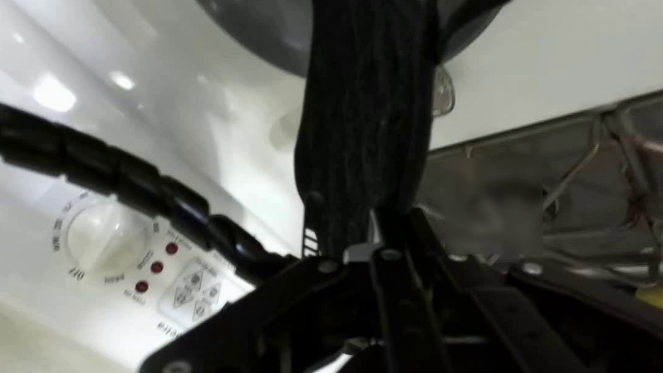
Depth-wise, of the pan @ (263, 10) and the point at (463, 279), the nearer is the point at (463, 279).
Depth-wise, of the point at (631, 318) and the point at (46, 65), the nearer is the point at (631, 318).
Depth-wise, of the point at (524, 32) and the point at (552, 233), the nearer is the point at (524, 32).
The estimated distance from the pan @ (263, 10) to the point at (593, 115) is 25.8 centimeters.
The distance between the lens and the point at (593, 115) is 35.1 centimeters.
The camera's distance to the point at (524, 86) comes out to 35.4 centimeters.
